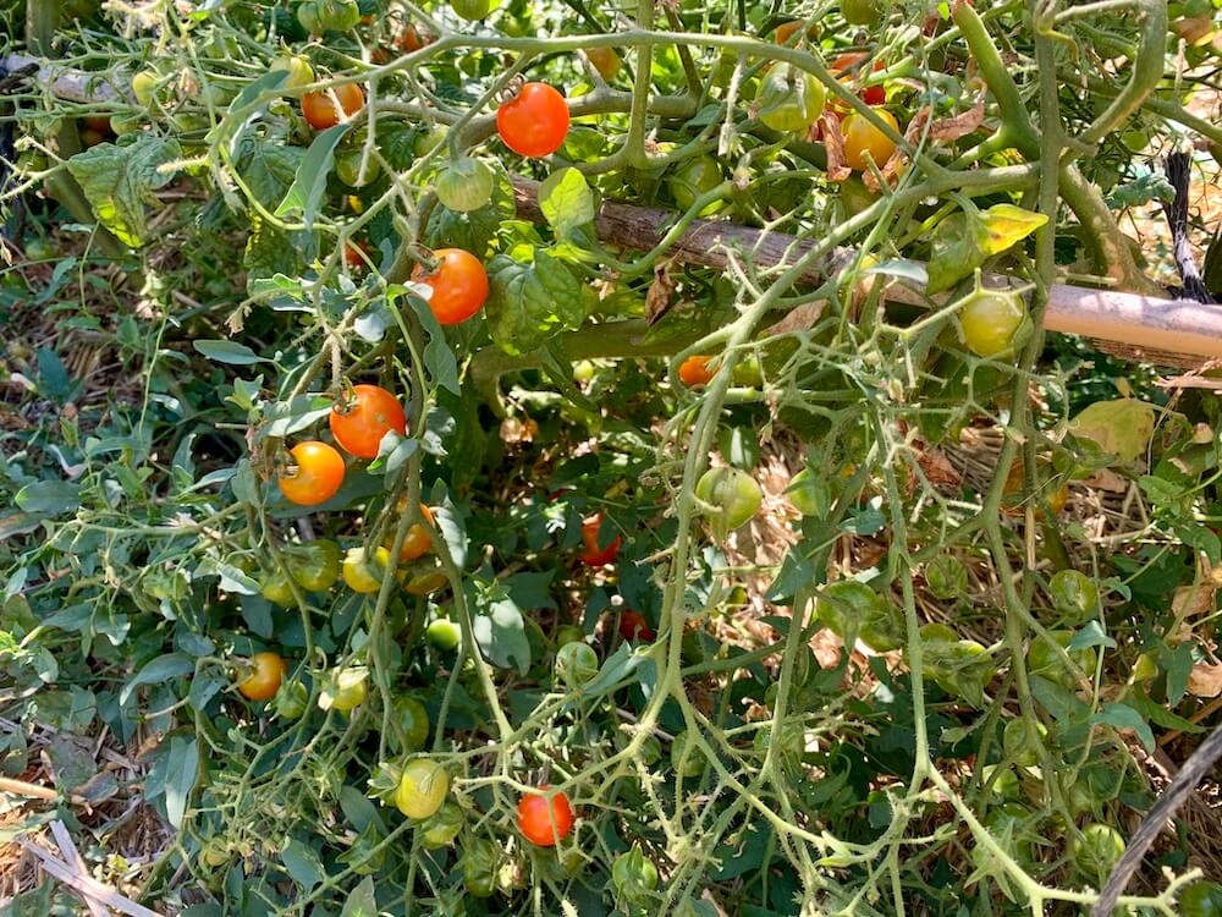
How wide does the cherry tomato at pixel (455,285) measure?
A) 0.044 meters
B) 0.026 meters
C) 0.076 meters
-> B
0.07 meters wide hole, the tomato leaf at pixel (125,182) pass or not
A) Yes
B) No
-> A
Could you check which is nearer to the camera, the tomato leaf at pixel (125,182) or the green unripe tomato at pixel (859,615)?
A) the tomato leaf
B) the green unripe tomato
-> B
